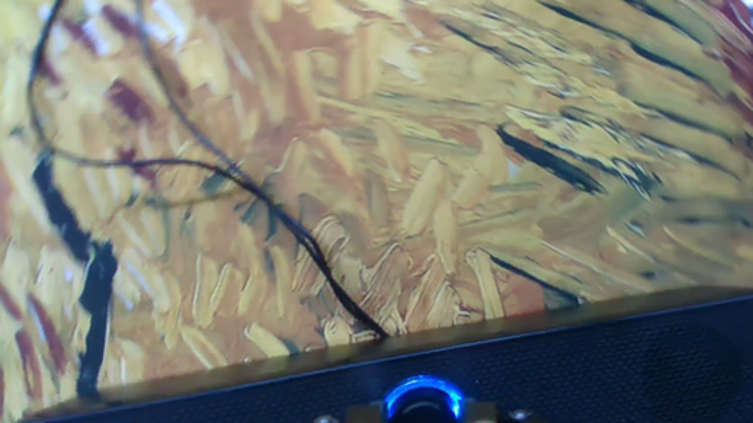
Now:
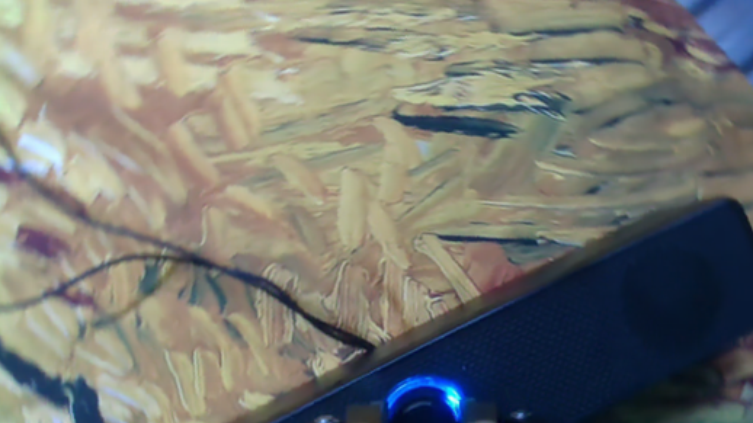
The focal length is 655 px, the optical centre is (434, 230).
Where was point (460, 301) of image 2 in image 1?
[487, 323]
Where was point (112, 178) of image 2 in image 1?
[223, 74]
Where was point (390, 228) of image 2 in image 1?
[451, 231]
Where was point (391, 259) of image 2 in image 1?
[440, 259]
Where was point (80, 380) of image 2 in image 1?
[108, 244]
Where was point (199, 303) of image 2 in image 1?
[251, 222]
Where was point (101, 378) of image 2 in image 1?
[128, 251]
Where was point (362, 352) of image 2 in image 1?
[375, 336]
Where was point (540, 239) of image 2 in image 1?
[581, 298]
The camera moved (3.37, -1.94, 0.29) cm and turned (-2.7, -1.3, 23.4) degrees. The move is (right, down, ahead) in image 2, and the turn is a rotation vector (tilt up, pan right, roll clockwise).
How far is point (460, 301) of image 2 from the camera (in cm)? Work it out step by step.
Match in image 1: (487, 323)
Lens distortion: small
Without the rotation = (487, 323) rotated by (2.7, 1.3, -23.4) degrees = (528, 261)
Shift in x = 528 - 460 = 68 px
Pixels from centre = 528 - 434 = 94 px
Depth = (focal length · move right - pixels from centre · move ahead) / shift = (655 · 3.37 - 94 · 0.29) / 68 = (2207.35 - 27.26) / 68 = 2180.09 / 68 = 32.1 cm
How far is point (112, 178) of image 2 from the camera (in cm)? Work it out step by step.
Match in image 1: (223, 74)
Lens distortion: small
Without the rotation = (223, 74) rotated by (2.7, 1.3, -23.4) degrees = (186, 138)
Shift in x = 186 - 112 = 74 px
Pixels from centre = 186 - 434 = -248 px
Depth = (focal length · move right - pixels from centre · move ahead) / shift = (655 · 3.37 - (-248) · 0.29) / 74 = (2207.35 - (-71.92)) / 74 = 2279.27 / 74 = 30.8 cm
